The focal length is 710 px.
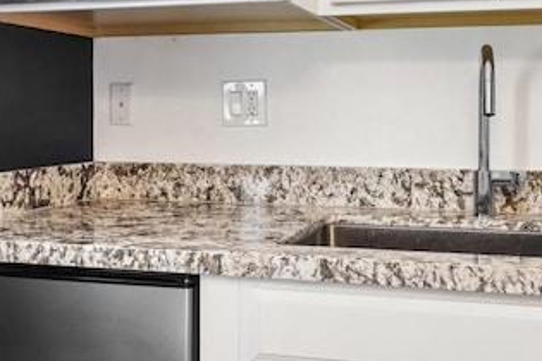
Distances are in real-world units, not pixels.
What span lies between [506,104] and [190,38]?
0.84 m

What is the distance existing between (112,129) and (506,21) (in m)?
1.08

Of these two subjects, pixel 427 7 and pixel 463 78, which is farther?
pixel 463 78

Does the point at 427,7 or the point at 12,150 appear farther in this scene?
the point at 12,150

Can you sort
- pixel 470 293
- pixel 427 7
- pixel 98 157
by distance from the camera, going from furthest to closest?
pixel 98 157 > pixel 427 7 > pixel 470 293

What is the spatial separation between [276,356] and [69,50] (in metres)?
1.06

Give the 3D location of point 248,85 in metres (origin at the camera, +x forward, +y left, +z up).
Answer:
(1.83, 0.06, 0.25)

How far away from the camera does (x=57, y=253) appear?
1.28 meters

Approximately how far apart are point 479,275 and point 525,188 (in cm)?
63

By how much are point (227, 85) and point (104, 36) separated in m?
0.39

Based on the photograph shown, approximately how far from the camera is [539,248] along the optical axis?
4.93 feet

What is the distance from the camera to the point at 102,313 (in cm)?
128

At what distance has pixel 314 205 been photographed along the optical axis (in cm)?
178

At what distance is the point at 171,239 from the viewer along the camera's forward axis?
1.31 m

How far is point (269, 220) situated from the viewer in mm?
1564

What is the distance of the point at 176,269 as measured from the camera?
1.22 metres

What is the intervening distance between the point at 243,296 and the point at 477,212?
26.5 inches

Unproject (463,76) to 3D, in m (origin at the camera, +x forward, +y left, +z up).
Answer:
(1.65, -0.46, 0.25)

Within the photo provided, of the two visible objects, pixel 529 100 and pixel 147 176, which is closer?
pixel 529 100

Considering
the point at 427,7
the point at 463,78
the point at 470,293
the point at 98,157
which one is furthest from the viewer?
the point at 98,157

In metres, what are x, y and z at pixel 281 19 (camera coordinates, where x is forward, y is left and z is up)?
(1.64, -0.02, 0.38)

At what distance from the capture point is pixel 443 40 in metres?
1.66

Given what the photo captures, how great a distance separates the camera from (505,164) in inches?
64.4
